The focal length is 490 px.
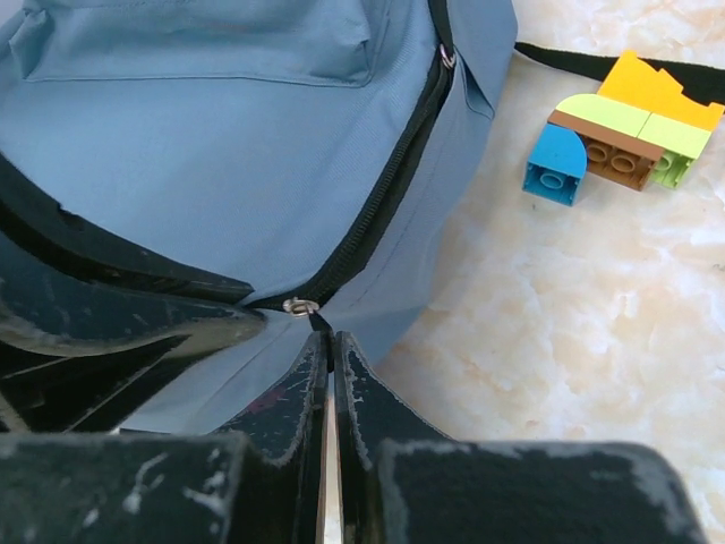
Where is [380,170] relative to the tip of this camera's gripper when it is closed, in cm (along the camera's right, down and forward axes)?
(1.6, -6.3, 5.5)

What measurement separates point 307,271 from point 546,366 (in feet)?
0.509

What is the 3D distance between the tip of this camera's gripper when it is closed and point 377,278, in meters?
0.046

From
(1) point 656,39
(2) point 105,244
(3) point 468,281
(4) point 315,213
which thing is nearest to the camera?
(2) point 105,244

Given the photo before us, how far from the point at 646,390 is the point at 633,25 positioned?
0.823 feet

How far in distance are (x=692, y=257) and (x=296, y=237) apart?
0.222 meters

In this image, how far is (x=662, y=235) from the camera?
11.15 inches

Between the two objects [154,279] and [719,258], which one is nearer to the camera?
[154,279]

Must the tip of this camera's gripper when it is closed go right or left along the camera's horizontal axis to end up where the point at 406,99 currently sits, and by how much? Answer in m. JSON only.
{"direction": "right", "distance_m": 0.028}

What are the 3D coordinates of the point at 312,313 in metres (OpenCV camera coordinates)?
(-0.018, 0.014, 0.171)

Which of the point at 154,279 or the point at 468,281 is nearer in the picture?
the point at 154,279

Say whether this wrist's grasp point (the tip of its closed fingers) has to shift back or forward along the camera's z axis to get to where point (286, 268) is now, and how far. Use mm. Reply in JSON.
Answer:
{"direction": "forward", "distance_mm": 45}

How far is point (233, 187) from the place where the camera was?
229mm

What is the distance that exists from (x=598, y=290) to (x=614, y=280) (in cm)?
1.1

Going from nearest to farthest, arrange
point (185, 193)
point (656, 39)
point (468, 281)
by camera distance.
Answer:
point (185, 193), point (468, 281), point (656, 39)

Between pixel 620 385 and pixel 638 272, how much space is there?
0.215 feet

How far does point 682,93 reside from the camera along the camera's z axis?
31.0cm

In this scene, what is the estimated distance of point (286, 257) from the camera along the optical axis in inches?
7.81

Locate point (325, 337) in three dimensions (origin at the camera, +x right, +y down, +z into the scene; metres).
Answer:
(-0.011, 0.018, 0.138)

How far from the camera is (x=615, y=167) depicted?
0.293 meters

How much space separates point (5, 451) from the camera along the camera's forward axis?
0.108 ft

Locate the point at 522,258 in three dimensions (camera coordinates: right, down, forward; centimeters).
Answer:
(9.5, -0.8, 29.5)

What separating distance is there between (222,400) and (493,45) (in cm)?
21.5

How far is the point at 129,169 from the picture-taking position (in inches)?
9.64

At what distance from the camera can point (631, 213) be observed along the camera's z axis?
0.291m

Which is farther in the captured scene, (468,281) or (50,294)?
(468,281)

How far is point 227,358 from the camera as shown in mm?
175
